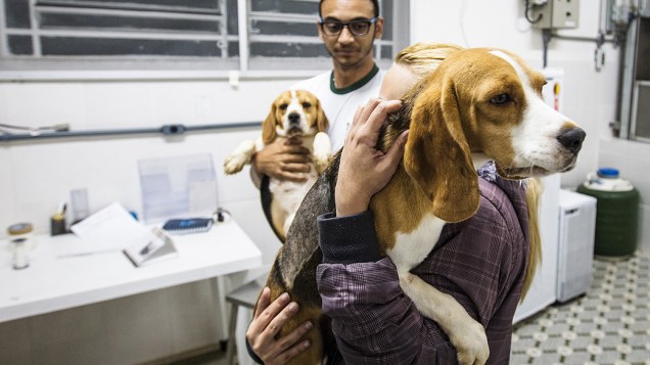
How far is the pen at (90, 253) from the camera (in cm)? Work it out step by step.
Edges: (56, 257), (117, 250)
Physical size across the line of sight ~ 28.1 cm
Size in pixels = sqrt((117 - 56)**2 + (257 - 250)**2) = 61 px
Focal length ~ 480 px
Distance = focal length * physical size / size in pixels = 480 * 28.1 / 61 = 221.1 cm
